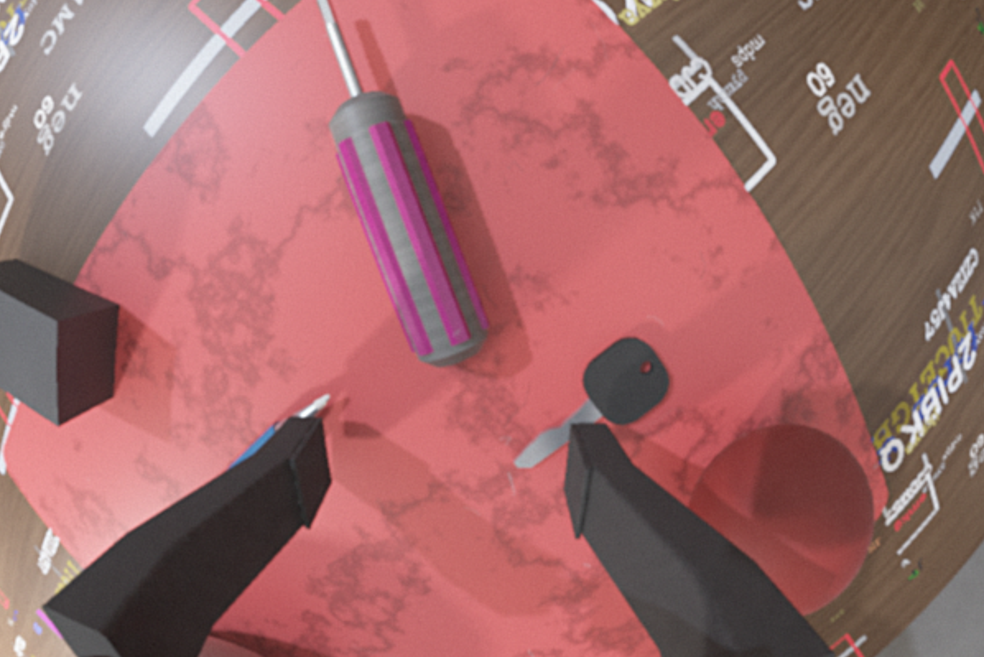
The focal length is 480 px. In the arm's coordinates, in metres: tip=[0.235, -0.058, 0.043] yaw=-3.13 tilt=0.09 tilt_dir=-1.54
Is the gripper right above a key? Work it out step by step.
Key: pixel (608, 394)
Spot straight below the gripper: (447, 441)
Offset right in the picture ~ 0.045 m
Offset up in the picture ~ 0.015 m
Picture right, in the arm's axes = (cos(yaw), sin(yaw)) = (cos(-3.13), sin(-3.13)) = (-1.000, -0.012)
Picture up, in the arm's axes = (-sin(yaw), cos(yaw)) = (0.012, -1.000)
Move = offset right * picture right + offset up * picture up = 0.045 * (-1.000, -0.012) + 0.015 * (0.012, -1.000) = (-0.045, -0.016) m
Target = tip + move = (0.235, -0.058) + (-0.045, -0.016) = (0.190, -0.074) m
Length of the move = sqrt((-0.045)**2 + (-0.016)**2) = 0.048 m
Lined up (within 0.02 m)? 0.048 >= 0.02, so no
